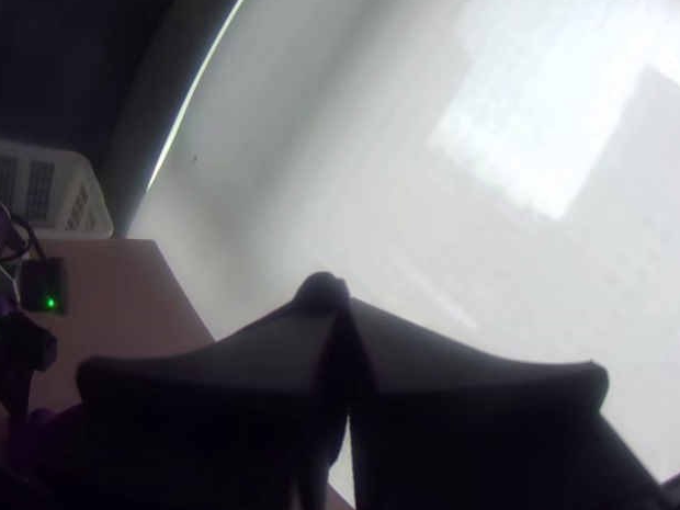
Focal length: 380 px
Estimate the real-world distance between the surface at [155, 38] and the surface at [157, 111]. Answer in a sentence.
The segment joining the surface at [155, 38] and the surface at [157, 111] has a length of 42.5 centimeters.
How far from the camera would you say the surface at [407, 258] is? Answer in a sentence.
The z-distance from the camera to the surface at [407, 258] is 63.7 centimeters.
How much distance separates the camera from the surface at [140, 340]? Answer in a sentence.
Seen from the camera, the surface at [140, 340] lies at a depth of 60.2 centimeters.
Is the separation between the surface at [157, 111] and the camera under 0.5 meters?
no
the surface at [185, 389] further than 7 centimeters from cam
no
